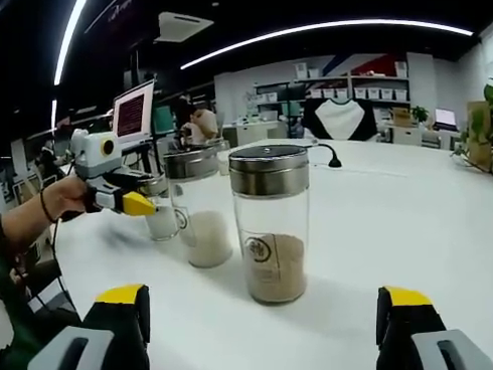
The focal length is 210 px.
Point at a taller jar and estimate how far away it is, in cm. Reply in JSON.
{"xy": [269, 174], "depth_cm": 12.1}
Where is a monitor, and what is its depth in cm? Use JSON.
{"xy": [132, 108], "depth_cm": 72.4}
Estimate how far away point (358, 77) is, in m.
3.972
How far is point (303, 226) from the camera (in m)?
0.143
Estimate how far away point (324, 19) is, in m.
2.696
